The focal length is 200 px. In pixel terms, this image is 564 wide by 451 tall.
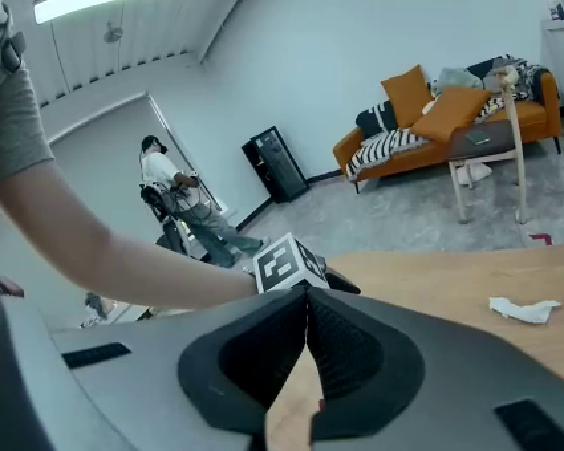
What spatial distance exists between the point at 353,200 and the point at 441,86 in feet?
4.145

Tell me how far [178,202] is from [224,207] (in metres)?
1.185

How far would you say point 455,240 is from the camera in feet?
2.636

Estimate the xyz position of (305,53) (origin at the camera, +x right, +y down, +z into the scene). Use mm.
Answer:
(215, -1834, 1651)

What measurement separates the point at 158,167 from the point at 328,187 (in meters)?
1.887

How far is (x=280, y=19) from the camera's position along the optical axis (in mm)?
1506

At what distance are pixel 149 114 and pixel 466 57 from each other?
12.298ft

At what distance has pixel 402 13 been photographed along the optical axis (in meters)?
0.890

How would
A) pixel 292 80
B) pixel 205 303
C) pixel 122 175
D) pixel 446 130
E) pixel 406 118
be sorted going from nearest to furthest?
1. pixel 205 303
2. pixel 446 130
3. pixel 406 118
4. pixel 292 80
5. pixel 122 175

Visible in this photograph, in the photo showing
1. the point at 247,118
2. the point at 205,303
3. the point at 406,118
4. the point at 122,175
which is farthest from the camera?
the point at 247,118

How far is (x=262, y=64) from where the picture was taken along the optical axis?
80.42 inches

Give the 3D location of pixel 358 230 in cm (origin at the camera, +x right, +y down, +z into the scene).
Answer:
(56.4, 4.5, 141.0)

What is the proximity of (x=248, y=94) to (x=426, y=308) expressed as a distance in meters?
3.086

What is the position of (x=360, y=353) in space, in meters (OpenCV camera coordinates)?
(0.031, 0.054, 0.074)

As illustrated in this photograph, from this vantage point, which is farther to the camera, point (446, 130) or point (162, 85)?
point (162, 85)

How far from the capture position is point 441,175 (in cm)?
122.1

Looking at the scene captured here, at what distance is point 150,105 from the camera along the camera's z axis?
2337mm

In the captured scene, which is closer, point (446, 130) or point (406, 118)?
point (446, 130)

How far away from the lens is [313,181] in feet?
9.258

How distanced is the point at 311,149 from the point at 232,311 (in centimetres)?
265.1

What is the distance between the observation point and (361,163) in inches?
59.56

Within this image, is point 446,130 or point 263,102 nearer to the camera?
point 446,130

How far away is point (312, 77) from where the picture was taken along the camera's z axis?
5.937ft
